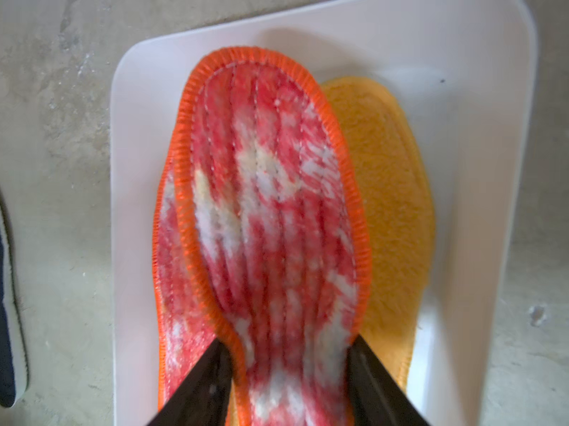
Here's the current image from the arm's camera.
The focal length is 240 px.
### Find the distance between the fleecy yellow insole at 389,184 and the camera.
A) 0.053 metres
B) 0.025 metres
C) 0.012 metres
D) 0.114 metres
D

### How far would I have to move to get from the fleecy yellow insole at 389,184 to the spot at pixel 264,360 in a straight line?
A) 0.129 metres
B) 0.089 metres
B

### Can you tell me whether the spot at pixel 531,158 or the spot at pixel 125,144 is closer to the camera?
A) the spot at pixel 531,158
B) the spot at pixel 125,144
A

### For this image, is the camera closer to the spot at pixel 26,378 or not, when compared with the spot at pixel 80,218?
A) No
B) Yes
A

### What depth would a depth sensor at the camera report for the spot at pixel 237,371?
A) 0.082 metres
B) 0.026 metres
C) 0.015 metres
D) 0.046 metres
A

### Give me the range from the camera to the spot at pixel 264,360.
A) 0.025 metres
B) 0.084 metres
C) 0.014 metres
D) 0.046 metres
B

